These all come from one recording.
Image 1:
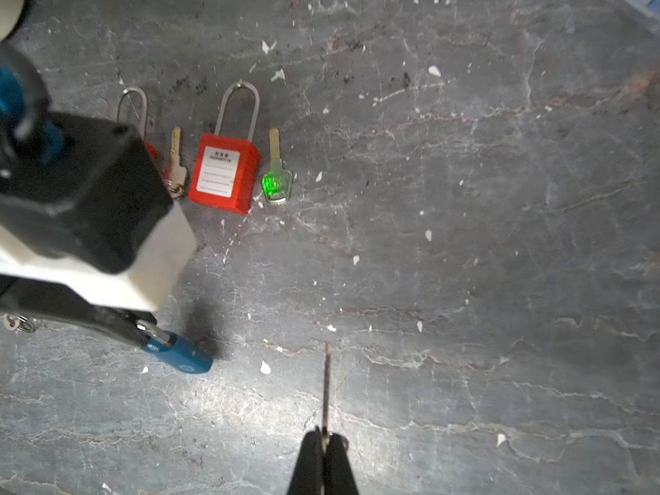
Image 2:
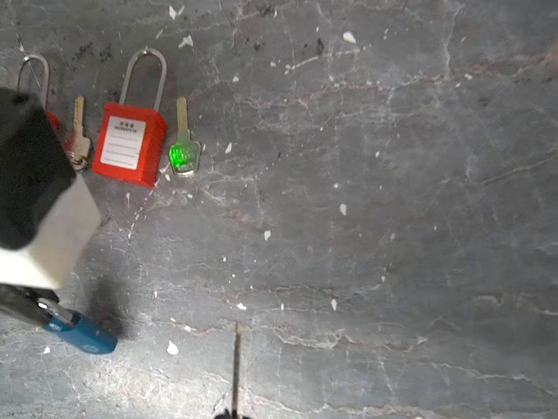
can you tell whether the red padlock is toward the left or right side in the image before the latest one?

left

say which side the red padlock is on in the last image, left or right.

left

